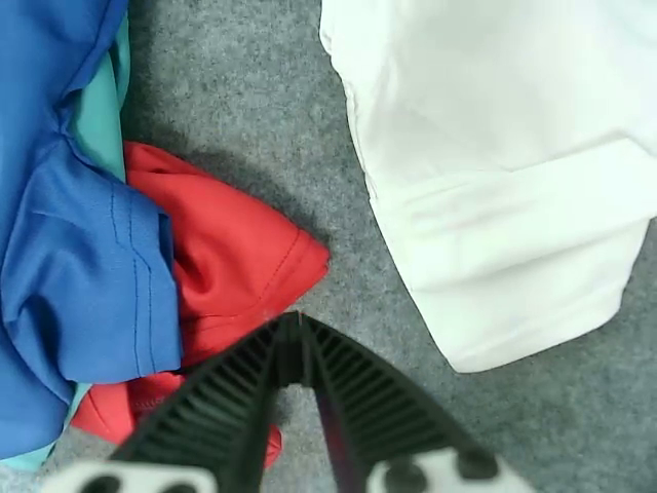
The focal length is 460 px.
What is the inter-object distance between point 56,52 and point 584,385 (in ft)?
0.925

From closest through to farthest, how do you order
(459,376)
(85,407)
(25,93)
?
(25,93), (85,407), (459,376)

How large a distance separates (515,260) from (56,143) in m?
0.209

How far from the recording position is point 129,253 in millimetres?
183

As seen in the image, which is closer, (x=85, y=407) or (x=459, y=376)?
(x=85, y=407)

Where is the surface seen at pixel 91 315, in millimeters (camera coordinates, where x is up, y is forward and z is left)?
(-28, 193, 97)

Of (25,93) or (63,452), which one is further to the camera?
(63,452)

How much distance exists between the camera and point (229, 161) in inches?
8.96

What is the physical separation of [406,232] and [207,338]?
109 millimetres

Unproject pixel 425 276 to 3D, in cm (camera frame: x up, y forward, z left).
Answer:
(-1.4, 22.8, -4.9)

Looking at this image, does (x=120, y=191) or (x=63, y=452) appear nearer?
(x=120, y=191)

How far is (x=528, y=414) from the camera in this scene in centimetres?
23.9

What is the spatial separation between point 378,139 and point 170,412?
0.552ft

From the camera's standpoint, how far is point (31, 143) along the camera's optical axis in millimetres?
173

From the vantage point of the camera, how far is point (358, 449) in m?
0.083

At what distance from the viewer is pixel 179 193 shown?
0.196m

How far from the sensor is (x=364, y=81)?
0.728 feet

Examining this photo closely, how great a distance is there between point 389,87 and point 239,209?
92mm

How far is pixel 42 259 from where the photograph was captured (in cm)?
18.0

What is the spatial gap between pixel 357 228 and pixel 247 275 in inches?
2.42

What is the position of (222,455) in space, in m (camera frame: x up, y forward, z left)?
(-0.036, 0.081, 0.018)

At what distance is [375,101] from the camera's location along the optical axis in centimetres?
22.3

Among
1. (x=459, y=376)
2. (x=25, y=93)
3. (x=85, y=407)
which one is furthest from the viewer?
(x=459, y=376)
